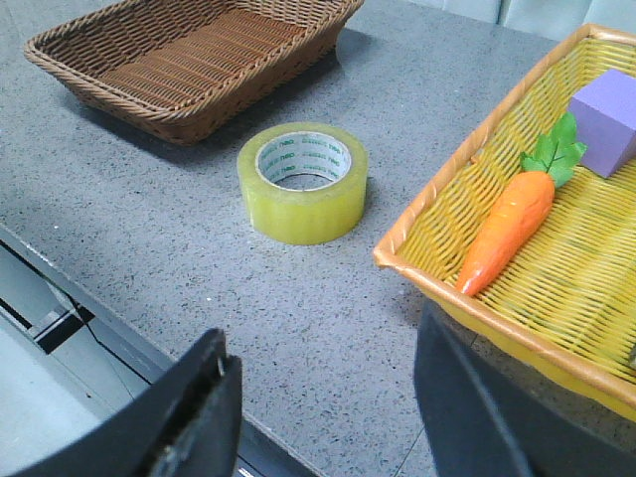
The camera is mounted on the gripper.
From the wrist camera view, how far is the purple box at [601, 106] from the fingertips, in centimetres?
40.4
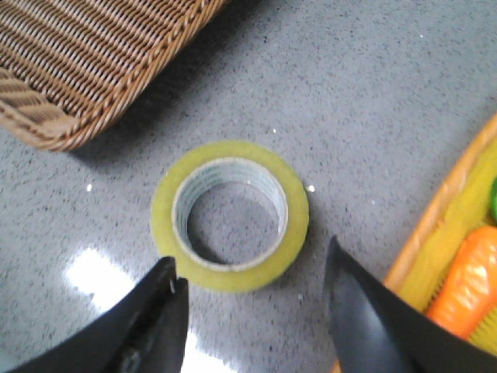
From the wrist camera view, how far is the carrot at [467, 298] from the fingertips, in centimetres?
20.6
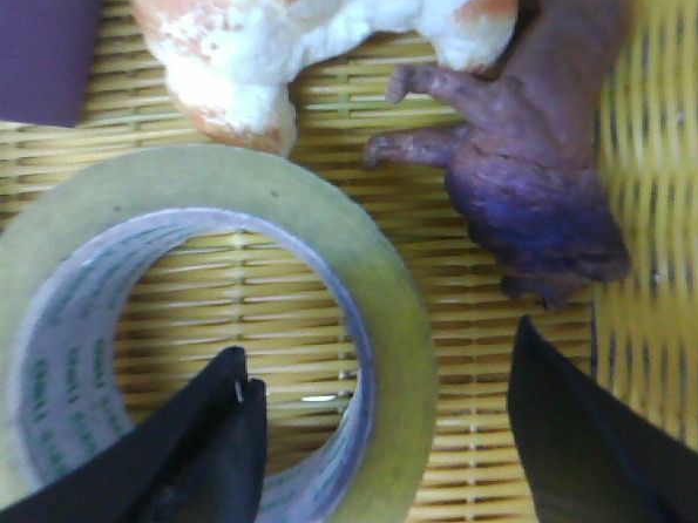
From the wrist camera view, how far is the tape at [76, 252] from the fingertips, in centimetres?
7.6
